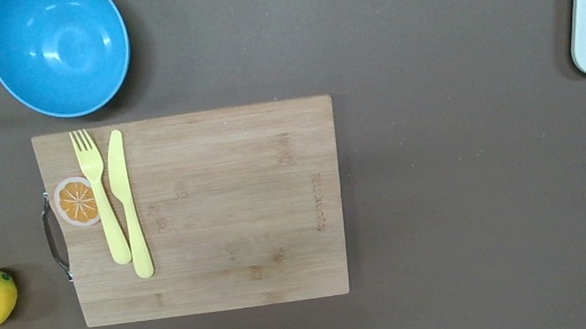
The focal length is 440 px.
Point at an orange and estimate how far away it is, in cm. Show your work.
Pixel: (75, 202)
Edges: (68, 177), (80, 226)
Apparent size = √((80 − 68)² + (226 − 177)²) = 50 px
Physical size ≈ 5.6 cm
Distance from the camera = focal length × physical size / apparent size = 440 × 5.6 / 50 = 49.3 cm
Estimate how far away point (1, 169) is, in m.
0.50
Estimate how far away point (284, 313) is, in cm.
55.9
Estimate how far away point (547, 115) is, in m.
0.49
